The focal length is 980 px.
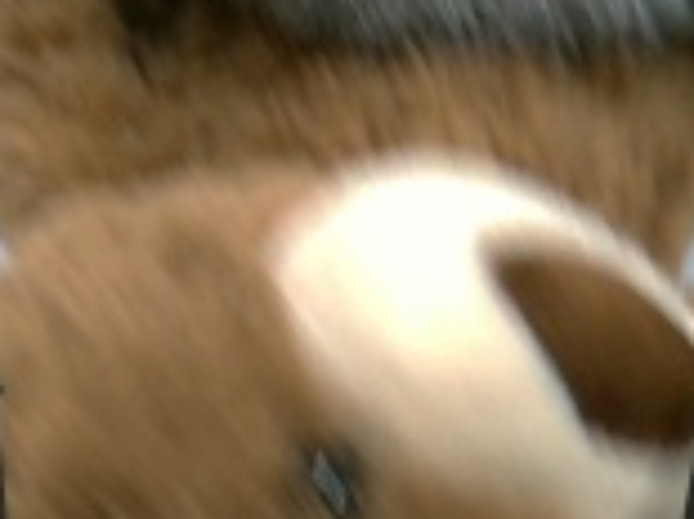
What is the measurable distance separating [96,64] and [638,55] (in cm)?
9.6

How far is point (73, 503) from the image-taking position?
4.25 inches

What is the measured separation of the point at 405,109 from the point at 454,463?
0.238 feet

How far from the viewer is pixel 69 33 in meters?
0.181

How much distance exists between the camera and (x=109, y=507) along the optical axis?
108 millimetres

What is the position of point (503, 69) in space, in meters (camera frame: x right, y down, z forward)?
(0.026, -0.032, 0.171)

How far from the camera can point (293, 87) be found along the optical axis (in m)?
0.173

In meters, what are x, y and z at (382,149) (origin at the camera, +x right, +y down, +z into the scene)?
(0.006, -0.018, 0.167)

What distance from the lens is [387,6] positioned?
166mm

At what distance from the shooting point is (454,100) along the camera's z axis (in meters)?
0.169

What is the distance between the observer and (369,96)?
0.555 ft

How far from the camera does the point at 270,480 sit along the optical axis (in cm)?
11.5

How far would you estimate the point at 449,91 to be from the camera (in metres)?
0.169

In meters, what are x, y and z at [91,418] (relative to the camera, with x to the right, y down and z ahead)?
(-0.033, 0.020, 0.120)
